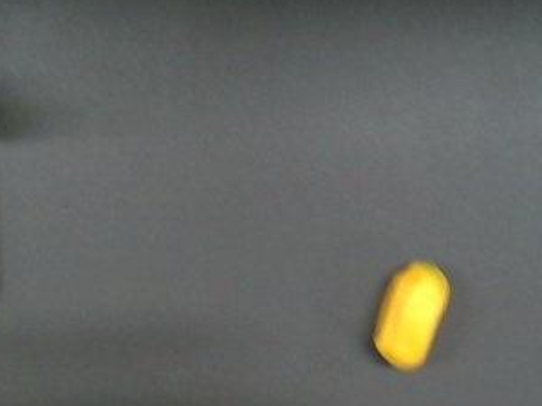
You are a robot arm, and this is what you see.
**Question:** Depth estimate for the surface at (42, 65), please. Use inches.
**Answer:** The surface at (42, 65) sits about 21.7 in away.

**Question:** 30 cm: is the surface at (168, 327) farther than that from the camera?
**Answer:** Yes

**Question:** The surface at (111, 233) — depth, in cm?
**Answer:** Roughly 55.9 cm.

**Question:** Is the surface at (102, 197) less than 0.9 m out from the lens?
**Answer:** Yes

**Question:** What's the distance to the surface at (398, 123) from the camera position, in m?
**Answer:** Estimated at 0.547 m.

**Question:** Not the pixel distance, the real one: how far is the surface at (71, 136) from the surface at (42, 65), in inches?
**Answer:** ~2.2 in

